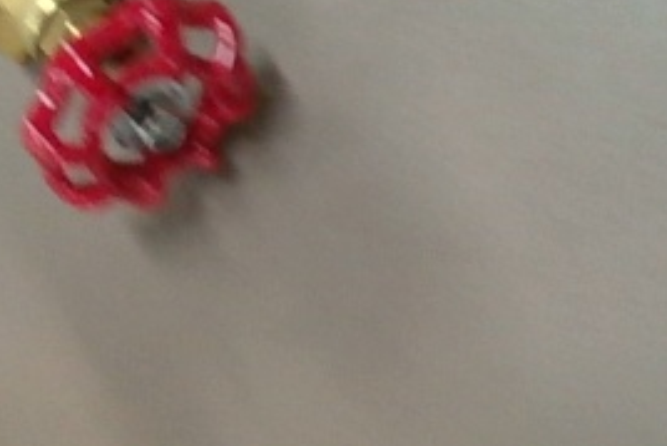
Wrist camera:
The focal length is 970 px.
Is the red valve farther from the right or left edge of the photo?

right

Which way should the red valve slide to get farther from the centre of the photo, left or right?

left

